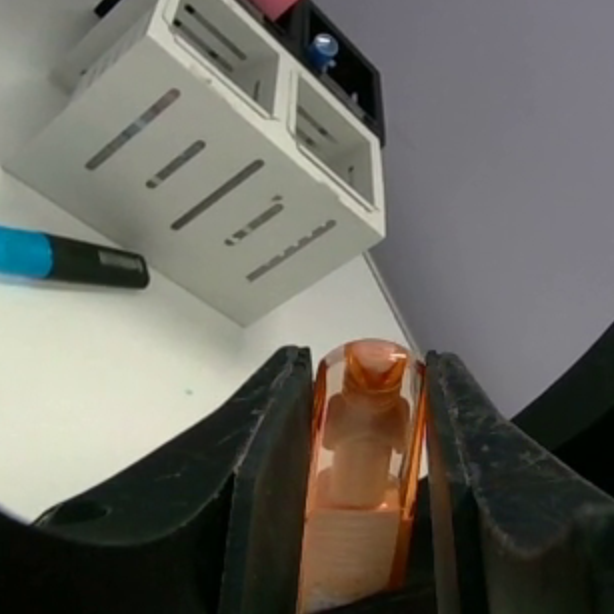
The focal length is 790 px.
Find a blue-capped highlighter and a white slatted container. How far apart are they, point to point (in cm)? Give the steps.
Blue-capped highlighter: pixel (9, 251), depth ≈ 39.7 cm
White slatted container: pixel (201, 149), depth ≈ 43.9 cm
Offset across the image ≈ 10.6 cm
Depth offset = 43.9 - 39.7 = 4.2 cm
Distance = √(offset across the image² + depth offset²) = √(10.6² + 4.2²) = 11.4 cm
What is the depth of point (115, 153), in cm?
43.7
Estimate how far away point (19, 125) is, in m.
0.468
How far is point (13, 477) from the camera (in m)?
0.352
